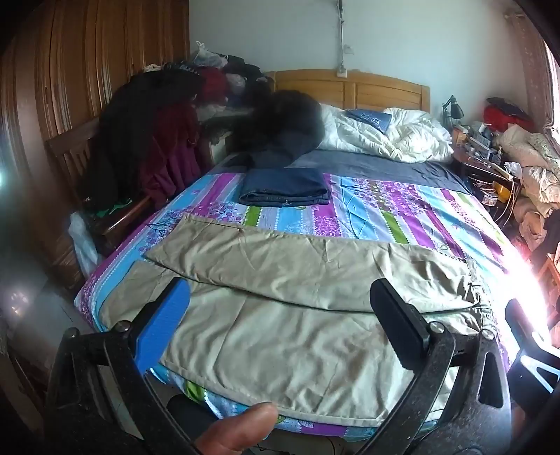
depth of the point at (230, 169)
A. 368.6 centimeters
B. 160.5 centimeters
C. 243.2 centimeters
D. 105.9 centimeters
D.

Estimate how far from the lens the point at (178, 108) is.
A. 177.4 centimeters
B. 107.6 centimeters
B.

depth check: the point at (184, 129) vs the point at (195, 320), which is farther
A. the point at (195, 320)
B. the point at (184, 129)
B.

